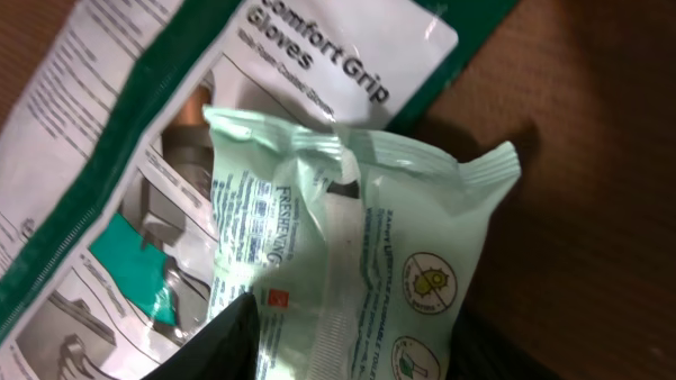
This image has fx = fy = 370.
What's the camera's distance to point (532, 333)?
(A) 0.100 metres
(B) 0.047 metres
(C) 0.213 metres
(A) 0.100 metres
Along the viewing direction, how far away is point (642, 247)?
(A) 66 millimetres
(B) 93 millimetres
(B) 93 millimetres
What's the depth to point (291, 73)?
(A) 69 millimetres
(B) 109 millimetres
(B) 109 millimetres
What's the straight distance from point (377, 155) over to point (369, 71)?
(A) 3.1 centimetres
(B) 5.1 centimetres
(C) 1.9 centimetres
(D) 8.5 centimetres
(A) 3.1 centimetres
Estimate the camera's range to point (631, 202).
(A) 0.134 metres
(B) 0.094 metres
(B) 0.094 metres
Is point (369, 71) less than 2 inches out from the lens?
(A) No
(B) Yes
(A) No
